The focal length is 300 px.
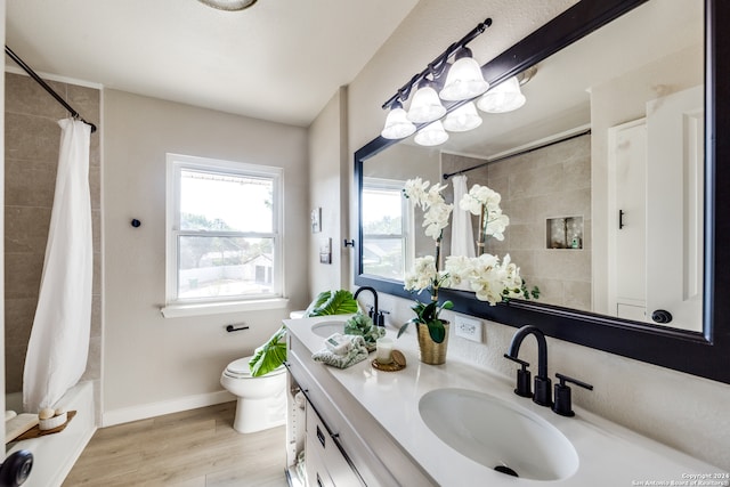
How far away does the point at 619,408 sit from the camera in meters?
0.73

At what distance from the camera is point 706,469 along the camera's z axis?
573 millimetres

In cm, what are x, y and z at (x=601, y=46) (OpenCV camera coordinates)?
(62, -52, 77)

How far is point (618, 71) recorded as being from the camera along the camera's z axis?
746 millimetres

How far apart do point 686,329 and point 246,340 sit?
8.91ft

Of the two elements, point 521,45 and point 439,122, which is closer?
point 521,45

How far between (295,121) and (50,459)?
2.77 m

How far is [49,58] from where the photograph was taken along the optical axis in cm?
186

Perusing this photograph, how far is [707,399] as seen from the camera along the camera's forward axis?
603 millimetres

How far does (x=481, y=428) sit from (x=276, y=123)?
278 centimetres

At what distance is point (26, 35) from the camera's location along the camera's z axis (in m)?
1.66

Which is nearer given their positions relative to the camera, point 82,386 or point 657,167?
point 657,167

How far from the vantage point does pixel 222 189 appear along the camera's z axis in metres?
2.61

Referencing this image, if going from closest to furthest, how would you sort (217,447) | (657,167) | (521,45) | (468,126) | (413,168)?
1. (657,167)
2. (521,45)
3. (468,126)
4. (413,168)
5. (217,447)

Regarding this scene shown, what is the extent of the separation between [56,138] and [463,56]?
266cm

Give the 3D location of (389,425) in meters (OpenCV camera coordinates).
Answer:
(0.06, 0.43, 0.70)

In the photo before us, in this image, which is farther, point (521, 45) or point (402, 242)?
point (402, 242)

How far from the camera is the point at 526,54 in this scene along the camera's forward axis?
945 millimetres

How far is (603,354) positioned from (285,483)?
1771 mm

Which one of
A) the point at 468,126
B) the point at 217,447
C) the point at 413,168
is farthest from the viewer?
the point at 217,447

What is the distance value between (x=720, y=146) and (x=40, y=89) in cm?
335

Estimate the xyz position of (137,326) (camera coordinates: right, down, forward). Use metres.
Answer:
(-1.74, 0.64, 2.27)

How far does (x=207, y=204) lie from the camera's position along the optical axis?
2.54 meters
